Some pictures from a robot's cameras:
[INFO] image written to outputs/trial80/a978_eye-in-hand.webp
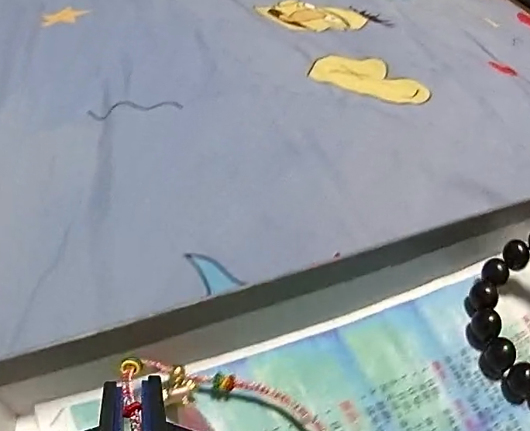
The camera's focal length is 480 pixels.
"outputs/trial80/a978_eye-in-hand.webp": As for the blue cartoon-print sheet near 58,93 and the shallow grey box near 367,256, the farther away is the blue cartoon-print sheet.
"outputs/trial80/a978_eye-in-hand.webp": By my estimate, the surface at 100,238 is 200 mm from the camera.
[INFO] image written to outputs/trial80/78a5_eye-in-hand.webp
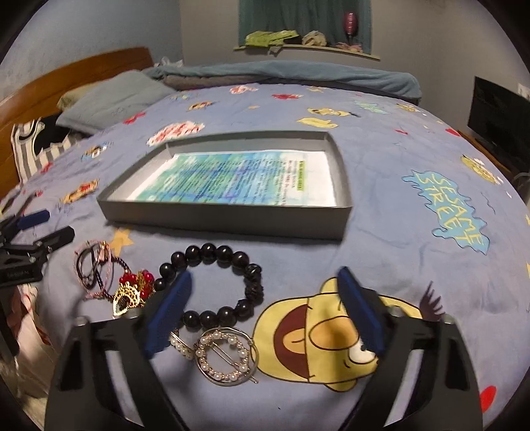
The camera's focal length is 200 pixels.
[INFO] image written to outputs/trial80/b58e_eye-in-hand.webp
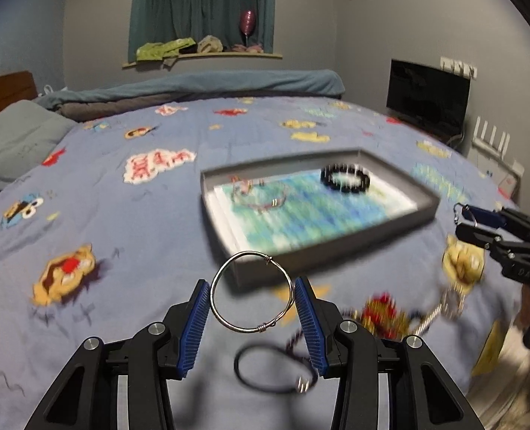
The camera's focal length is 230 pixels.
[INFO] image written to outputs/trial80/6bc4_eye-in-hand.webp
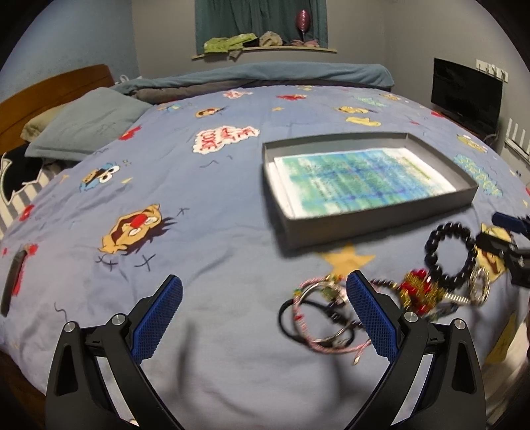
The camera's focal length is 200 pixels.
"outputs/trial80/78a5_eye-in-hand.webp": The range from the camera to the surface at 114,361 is 108 mm.
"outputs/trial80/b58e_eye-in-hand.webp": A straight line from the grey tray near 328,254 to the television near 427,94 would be 1703 mm long.
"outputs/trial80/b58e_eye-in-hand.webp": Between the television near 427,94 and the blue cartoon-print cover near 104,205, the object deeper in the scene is the television.
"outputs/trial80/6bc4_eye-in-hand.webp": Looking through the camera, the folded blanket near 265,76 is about 972 mm away.
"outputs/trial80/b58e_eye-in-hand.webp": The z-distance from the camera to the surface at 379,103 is 1777 mm.
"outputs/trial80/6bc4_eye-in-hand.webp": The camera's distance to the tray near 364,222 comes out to 169 mm.
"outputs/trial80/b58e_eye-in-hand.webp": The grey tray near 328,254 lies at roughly 201 mm from the camera.
